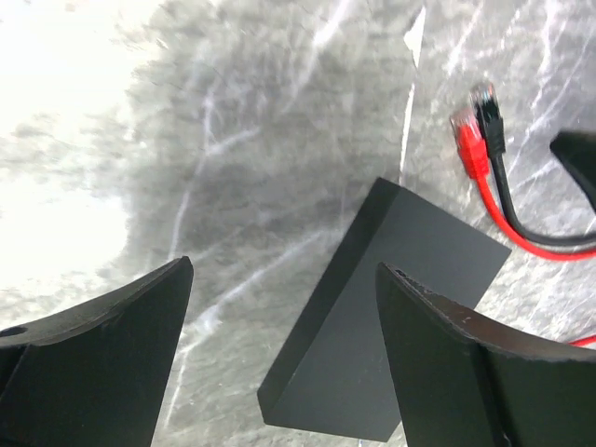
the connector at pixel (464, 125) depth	20.6 centimeters.
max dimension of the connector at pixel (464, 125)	4.2 centimeters.
